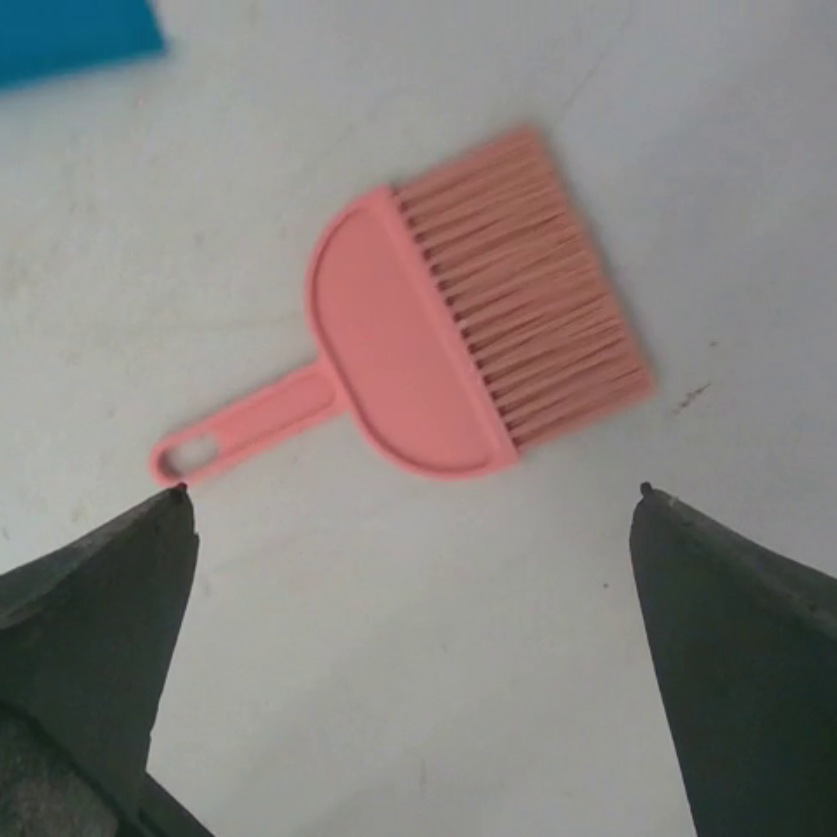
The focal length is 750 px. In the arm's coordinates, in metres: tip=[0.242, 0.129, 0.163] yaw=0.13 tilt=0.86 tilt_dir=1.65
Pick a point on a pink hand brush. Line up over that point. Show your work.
Pink hand brush: pixel (478, 353)
Where the gripper would land: (391, 447)
Gap right in the image ≈ 0.035 m
Gap up in the image ≈ 0.038 m
Image right, in the arm's axes = (cos(yaw), sin(yaw)) = (cos(0.13), sin(0.13)) = (0.992, 0.130)
Image up, in the arm's axes = (-sin(yaw), cos(yaw)) = (-0.130, 0.992)
Move = gap right × image right + gap up × image up = 0.035 × (0.992, 0.130) + 0.038 × (-0.130, 0.992) = (0.030, 0.042) m
New position = tip + move = (0.242, 0.129) + (0.030, 0.042) = (0.272, 0.171) m
Length of the move = √(0.030² + 0.042²) = 0.052 m
Lined up before the move (within 0.02 m)? 0.052 ≥ 0.02, so no
